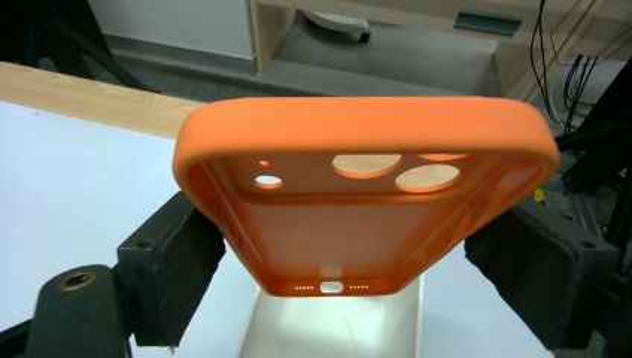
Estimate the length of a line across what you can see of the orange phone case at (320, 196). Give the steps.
Real span: about 6.6 cm
Opposite edges: (188, 196), (523, 196)
Apparent span = 523 - 188 = 335 px
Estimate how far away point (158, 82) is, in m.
1.489
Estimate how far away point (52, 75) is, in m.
0.494
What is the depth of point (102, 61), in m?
1.326
